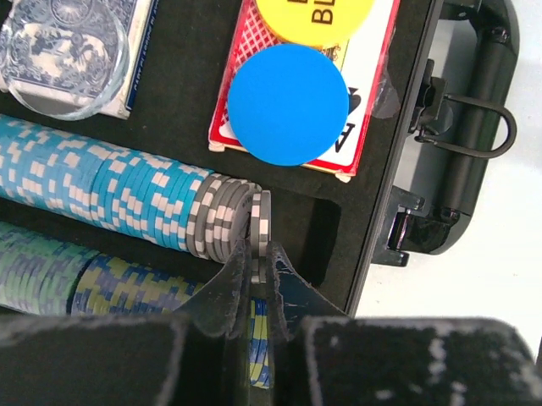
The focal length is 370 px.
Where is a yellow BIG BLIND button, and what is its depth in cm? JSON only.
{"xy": [312, 23], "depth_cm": 14.7}
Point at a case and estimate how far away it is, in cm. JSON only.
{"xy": [329, 211], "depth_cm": 17.0}
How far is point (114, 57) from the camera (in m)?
0.16
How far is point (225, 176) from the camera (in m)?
0.17
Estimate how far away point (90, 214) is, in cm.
16.0
